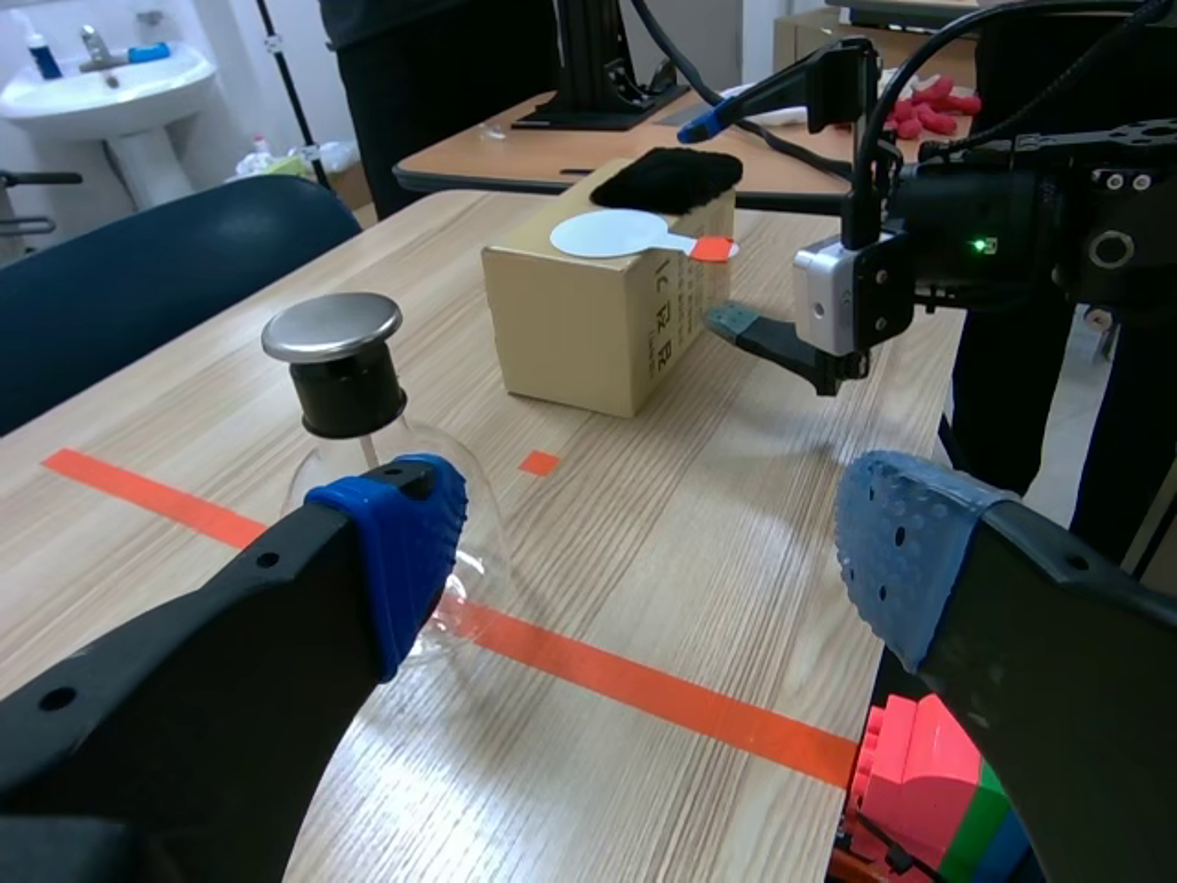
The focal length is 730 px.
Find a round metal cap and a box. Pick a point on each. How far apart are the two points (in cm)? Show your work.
Round metal cap: pixel (320, 330), depth ≈ 25.3 cm
Box: pixel (591, 332), depth ≈ 43.2 cm
Difference in the image plane ≈ 9.9 cm
Depth difference = 43.2 − 25.3 = 17.9 cm
Straight-line distance = √(difference in the image plane² + depth difference²) = √(9.9² + 17.9²) = 20.5 cm
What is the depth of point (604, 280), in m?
0.405
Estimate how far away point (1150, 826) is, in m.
0.072
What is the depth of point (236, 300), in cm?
68.0
